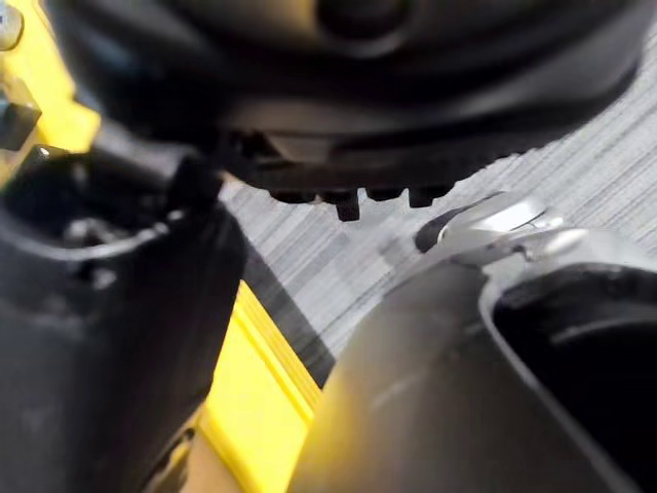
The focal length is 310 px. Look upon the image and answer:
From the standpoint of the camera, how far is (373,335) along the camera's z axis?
11.5cm

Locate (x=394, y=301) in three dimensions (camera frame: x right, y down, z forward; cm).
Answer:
(2.0, 1.7, 10.5)

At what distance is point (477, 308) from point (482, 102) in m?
0.08

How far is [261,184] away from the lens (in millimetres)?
61

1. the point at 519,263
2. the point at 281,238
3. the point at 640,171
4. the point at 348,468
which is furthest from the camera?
the point at 281,238

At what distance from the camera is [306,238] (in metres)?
0.73

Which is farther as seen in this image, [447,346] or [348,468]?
[447,346]

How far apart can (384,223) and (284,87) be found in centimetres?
64.6

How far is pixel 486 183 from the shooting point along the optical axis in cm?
60.3

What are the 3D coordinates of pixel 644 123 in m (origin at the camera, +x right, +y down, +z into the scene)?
(0.527, -0.221, 0.522)

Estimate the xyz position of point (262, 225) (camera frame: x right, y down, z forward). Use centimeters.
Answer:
(-18.2, -6.6, 76.9)

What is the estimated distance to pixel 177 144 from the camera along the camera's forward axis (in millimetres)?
46

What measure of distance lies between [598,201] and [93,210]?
71.7 cm

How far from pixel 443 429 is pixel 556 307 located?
0.191 feet

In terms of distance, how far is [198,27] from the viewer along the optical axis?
0.04 meters

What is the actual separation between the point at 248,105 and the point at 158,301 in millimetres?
30

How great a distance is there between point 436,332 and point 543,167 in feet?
2.02

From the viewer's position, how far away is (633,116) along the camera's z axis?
525mm

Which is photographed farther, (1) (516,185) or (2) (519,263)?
(1) (516,185)

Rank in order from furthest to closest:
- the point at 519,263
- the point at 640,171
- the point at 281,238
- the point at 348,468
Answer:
the point at 281,238, the point at 640,171, the point at 519,263, the point at 348,468

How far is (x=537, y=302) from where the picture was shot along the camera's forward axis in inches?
3.98

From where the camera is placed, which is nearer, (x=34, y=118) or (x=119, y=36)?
(x=119, y=36)

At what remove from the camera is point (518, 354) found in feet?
0.28
